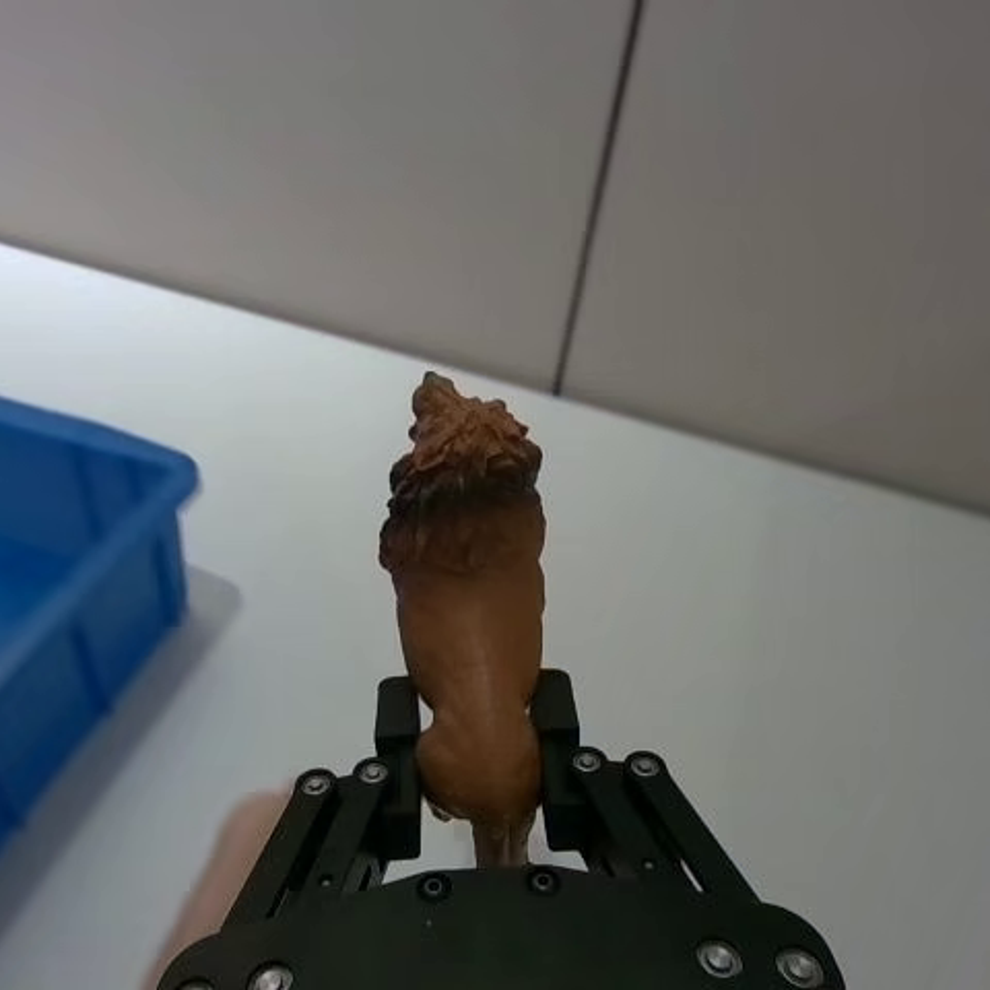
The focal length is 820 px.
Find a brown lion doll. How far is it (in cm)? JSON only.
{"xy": [463, 578], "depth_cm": 16.4}
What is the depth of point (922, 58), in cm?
35.0
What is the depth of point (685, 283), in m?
0.44
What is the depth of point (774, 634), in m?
0.36
